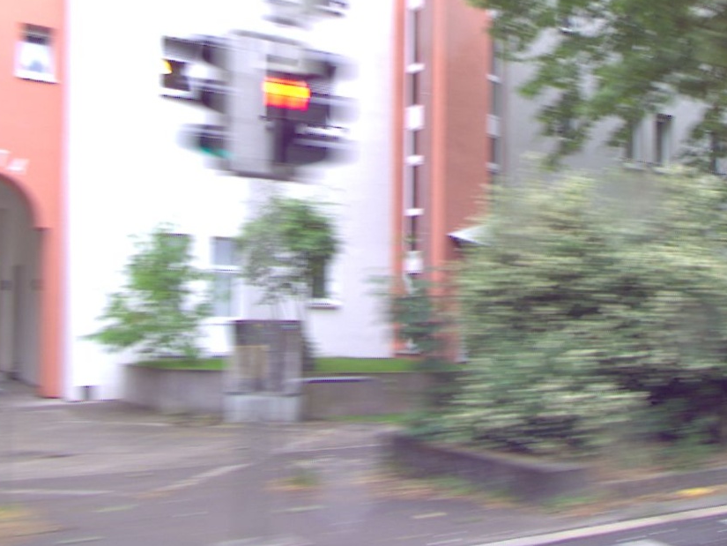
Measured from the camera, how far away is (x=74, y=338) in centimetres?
1629

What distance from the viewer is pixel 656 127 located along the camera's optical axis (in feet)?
78.5

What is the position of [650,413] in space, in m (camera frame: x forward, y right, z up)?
(7.22, 2.39, -1.12)

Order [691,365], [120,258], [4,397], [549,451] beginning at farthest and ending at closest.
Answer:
1. [4,397]
2. [120,258]
3. [691,365]
4. [549,451]

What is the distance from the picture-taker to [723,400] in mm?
7677

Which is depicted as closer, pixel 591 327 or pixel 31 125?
pixel 591 327

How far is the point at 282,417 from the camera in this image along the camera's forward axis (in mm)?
7622

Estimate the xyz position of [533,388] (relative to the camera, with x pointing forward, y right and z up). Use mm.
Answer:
(6800, 1329, -870)

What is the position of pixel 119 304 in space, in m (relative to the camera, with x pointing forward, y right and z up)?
(14.45, -4.09, -0.51)

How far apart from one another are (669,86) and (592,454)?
4.37m

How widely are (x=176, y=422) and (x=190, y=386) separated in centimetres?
156

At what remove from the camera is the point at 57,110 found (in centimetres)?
1705

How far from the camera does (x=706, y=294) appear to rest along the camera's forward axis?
731 cm

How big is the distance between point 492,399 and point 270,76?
129 inches

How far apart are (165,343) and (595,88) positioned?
8.45 metres

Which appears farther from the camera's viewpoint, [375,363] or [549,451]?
[375,363]

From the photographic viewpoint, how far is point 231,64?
5366mm

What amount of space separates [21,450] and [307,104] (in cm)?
691

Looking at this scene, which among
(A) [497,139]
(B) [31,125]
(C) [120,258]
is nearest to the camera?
(C) [120,258]

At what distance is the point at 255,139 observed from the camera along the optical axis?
201 inches

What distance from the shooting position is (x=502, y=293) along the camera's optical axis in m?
7.82

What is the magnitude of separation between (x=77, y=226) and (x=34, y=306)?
3235 mm

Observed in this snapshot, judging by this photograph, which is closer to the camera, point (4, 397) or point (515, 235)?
point (515, 235)
